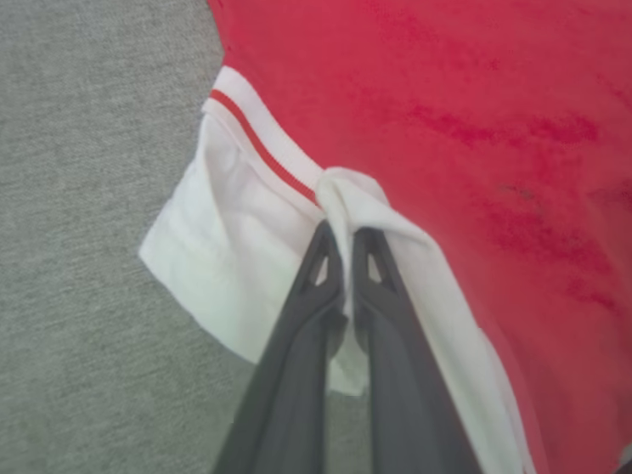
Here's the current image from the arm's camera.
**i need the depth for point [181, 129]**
From where the picture was taken, point [181, 129] is about 0.146 metres away.

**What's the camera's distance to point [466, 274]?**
In this image, the depth of point [466, 274] is roughly 0.149 metres.

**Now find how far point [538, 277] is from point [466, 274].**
The actual distance between point [466, 274] and point [538, 277] is close to 0.032 metres.

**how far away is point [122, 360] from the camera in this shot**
Along the camera's viewing axis, point [122, 360] is 0.131 metres out.

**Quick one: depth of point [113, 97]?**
The camera sees point [113, 97] at a depth of 0.145 metres.

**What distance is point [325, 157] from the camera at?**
In camera coordinates, point [325, 157] has a depth of 0.148 metres.

